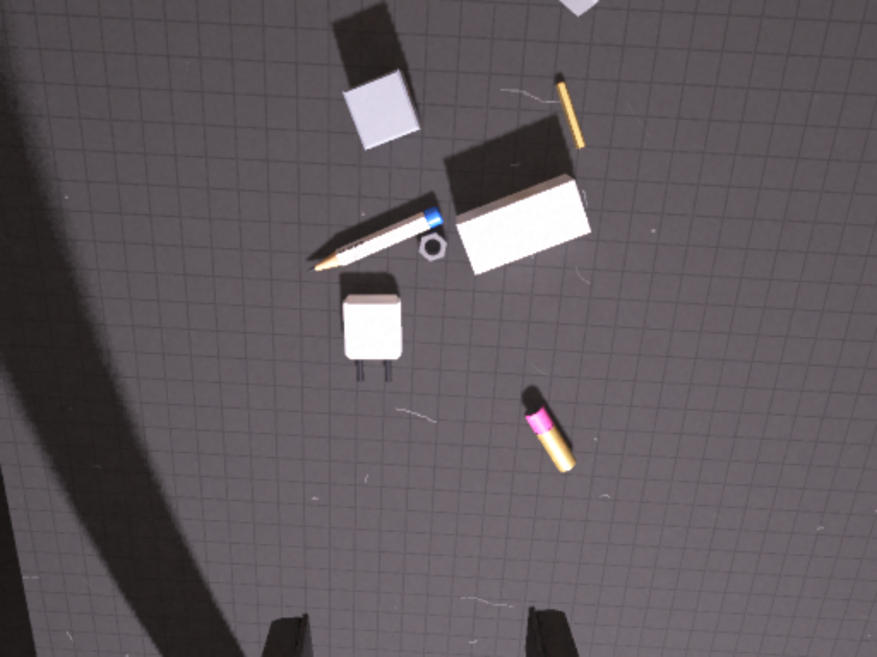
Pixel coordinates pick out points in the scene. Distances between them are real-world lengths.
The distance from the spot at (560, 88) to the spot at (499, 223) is 8.7 cm.
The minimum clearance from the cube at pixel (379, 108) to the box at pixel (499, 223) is 5.8 cm.
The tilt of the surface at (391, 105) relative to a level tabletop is 0 deg.
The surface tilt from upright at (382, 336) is 90 deg.
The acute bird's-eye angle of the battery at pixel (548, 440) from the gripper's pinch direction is 59 deg.
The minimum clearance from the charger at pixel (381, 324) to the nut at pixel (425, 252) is 3.3 cm.
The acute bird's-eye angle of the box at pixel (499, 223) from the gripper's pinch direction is 21 deg.
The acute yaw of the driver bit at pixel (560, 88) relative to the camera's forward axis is 26 deg.
